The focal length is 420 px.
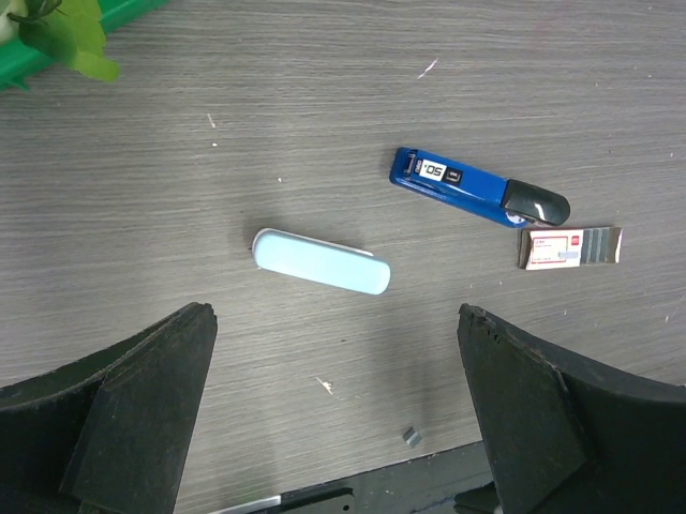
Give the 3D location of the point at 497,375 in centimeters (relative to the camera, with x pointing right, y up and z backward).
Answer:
(4.1, -3.1, -11.2)

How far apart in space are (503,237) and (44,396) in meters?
0.403

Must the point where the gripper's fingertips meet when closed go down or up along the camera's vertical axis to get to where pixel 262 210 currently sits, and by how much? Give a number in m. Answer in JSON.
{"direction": "up", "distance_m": 0.058}

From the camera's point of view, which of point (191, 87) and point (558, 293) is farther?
point (558, 293)

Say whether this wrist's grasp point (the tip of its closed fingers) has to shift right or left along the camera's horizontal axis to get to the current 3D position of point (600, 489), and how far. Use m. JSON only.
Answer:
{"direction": "right", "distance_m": 0.047}

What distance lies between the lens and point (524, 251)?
41.8cm

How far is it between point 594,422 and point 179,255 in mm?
307

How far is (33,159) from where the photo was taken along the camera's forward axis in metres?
0.286

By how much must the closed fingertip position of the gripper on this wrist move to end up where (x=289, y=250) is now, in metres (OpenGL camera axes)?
(-0.036, 0.025, -0.158)

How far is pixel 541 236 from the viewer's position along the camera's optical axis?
1.349 feet

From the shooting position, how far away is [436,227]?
0.387m

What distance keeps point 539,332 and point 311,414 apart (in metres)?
0.255

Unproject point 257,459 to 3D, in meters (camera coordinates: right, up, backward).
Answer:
(-0.077, -0.180, -0.375)

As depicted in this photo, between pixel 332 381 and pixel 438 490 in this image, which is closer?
pixel 332 381

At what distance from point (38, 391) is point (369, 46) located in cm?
34.1

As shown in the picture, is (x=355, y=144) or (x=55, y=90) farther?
(x=355, y=144)

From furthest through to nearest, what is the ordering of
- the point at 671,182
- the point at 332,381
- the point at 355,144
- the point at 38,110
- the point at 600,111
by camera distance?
the point at 671,182 > the point at 600,111 > the point at 332,381 > the point at 355,144 > the point at 38,110

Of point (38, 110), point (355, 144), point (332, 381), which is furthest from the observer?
point (332, 381)

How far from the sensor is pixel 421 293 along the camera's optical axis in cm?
39.5

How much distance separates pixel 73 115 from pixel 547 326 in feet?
1.535

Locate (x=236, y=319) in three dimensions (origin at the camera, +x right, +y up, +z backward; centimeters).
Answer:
(-8.9, -5.0, -34.7)

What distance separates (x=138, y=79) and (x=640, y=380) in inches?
13.10

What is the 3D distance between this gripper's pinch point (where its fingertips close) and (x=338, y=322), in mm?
229

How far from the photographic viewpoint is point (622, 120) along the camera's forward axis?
16.97 inches

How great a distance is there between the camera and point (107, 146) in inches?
11.71

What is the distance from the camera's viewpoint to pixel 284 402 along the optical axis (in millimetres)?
373

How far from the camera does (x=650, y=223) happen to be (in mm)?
468
